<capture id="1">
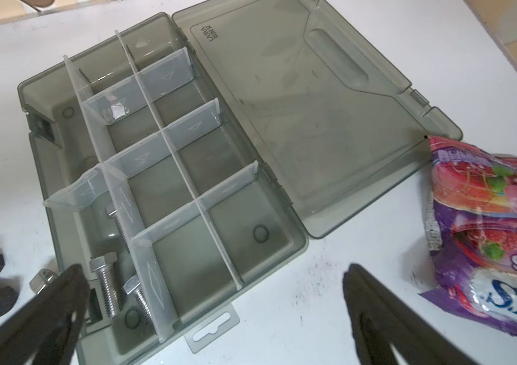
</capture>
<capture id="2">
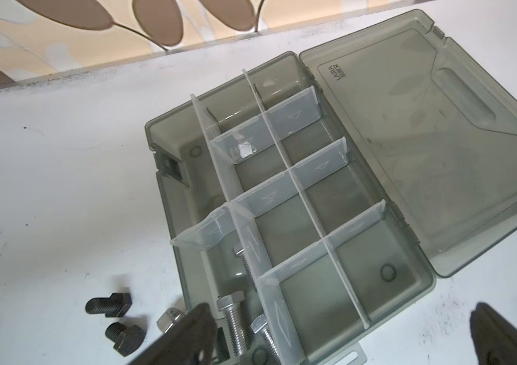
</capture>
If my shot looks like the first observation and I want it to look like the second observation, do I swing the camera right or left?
Left
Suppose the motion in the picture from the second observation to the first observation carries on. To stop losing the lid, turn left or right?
Left
